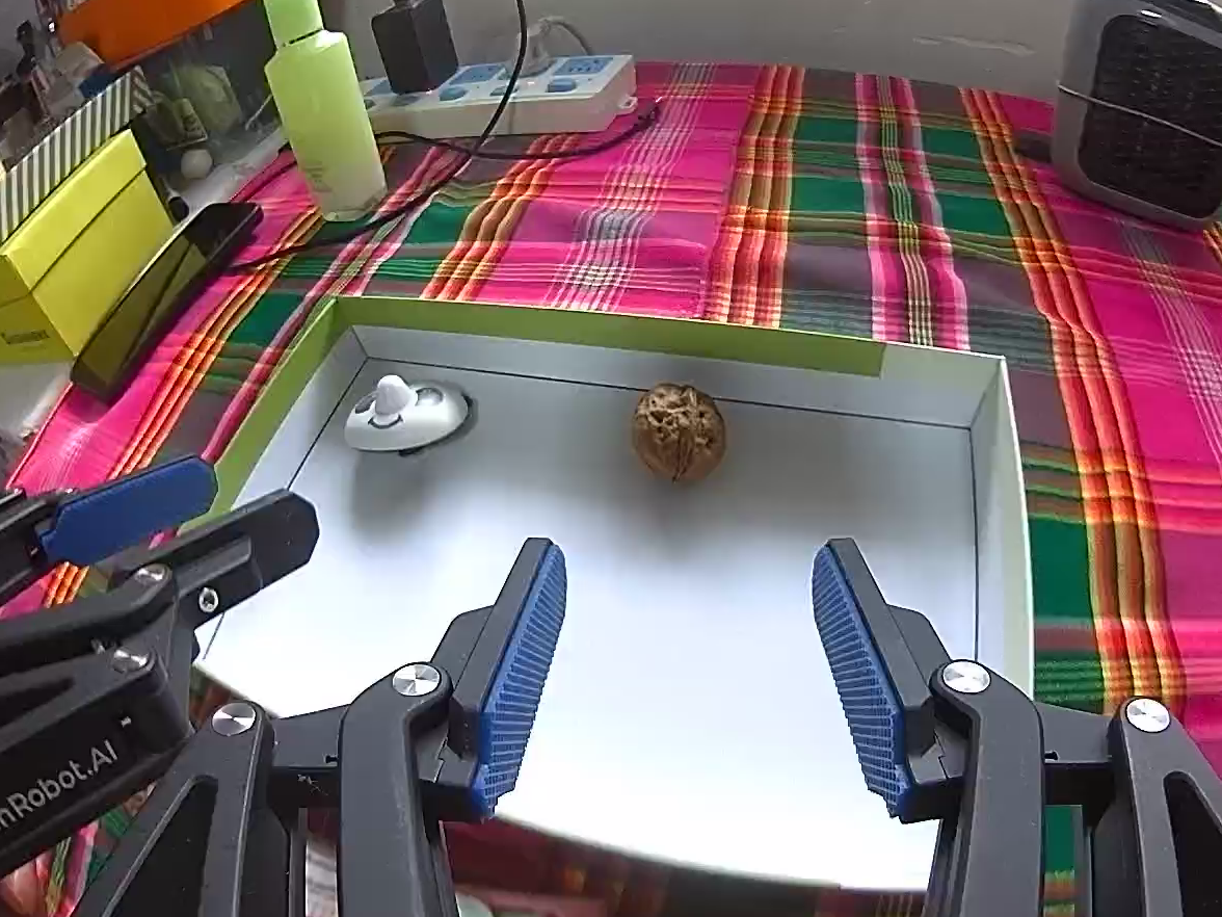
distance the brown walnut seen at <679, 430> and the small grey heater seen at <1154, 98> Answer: 29.2 cm
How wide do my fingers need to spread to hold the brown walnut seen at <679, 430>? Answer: 2.8 cm
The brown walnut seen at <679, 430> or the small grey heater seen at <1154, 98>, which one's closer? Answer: The brown walnut
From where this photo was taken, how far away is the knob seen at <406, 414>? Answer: 19.8 cm
